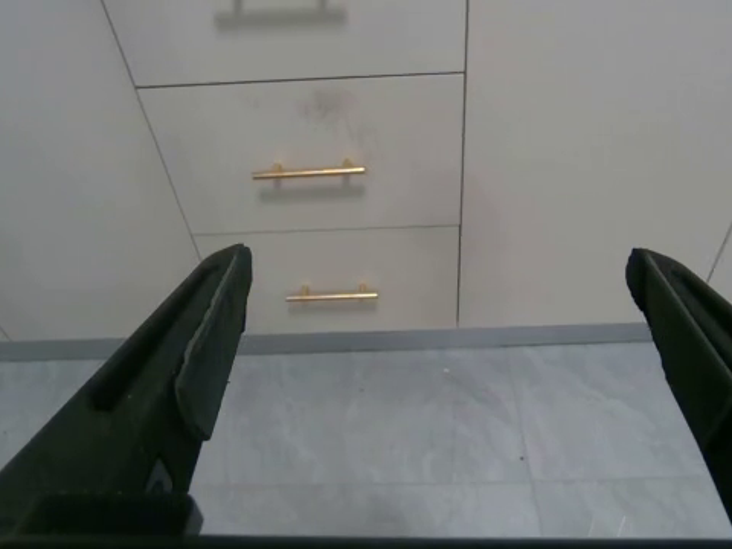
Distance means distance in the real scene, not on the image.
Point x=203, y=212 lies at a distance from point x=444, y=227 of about 374 mm.
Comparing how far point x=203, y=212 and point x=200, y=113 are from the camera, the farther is point x=203, y=212.
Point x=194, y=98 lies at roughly 662 mm from the camera.
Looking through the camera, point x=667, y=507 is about 692 mm away.
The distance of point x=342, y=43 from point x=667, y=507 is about 785 mm.
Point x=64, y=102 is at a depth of 675 mm.
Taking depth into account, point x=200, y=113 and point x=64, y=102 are 173 mm apart.
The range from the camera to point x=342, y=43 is 606 mm.
